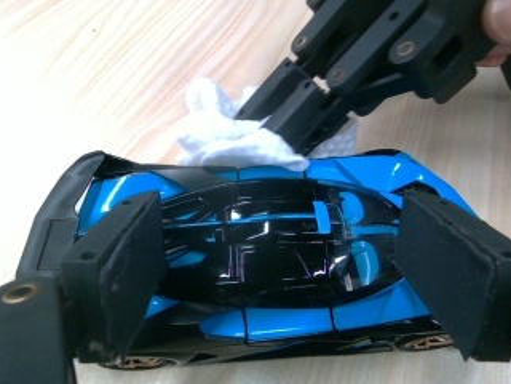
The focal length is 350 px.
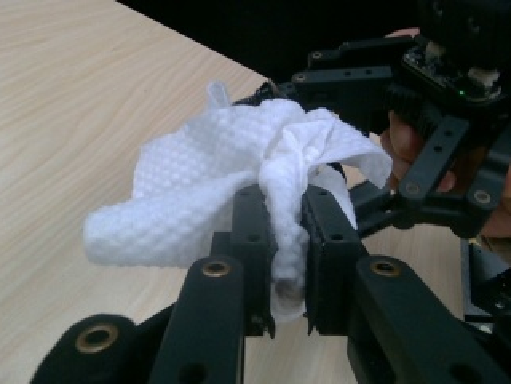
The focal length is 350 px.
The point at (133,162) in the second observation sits 29.3 centimeters from the camera.
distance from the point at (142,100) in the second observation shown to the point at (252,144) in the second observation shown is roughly 27.8 centimeters
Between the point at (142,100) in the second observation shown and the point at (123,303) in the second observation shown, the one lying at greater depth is the point at (142,100) in the second observation shown.
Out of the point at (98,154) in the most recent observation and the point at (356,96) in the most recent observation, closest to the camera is the point at (356,96) in the most recent observation.
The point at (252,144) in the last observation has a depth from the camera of 10.9 centimeters.
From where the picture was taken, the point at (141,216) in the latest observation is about 10.8 centimeters away.
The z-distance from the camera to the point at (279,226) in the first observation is 9.4 centimeters.
